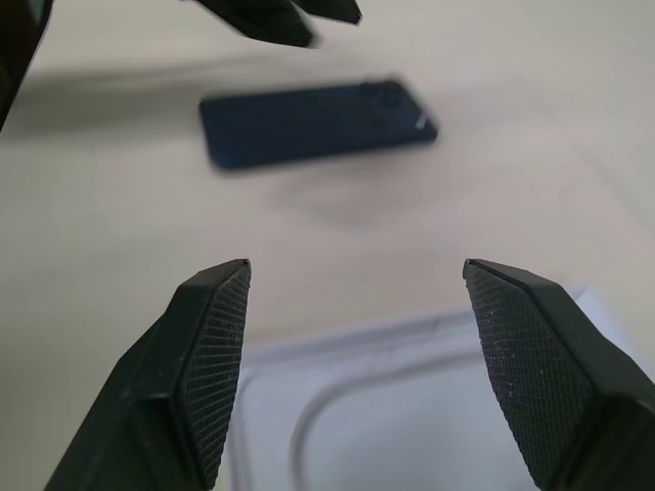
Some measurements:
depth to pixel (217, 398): 73 mm.
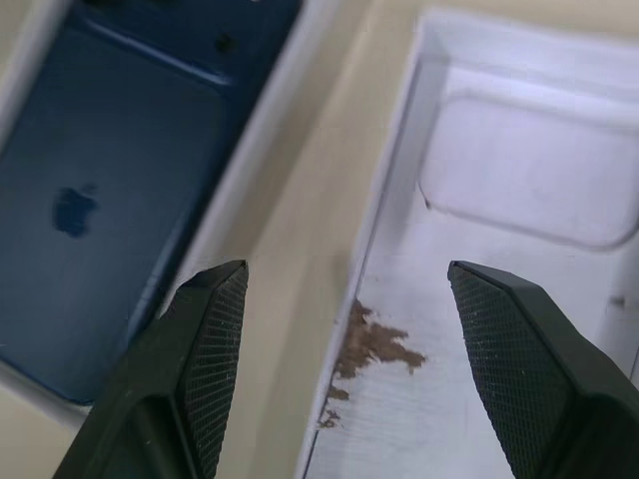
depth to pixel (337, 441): 146 mm.
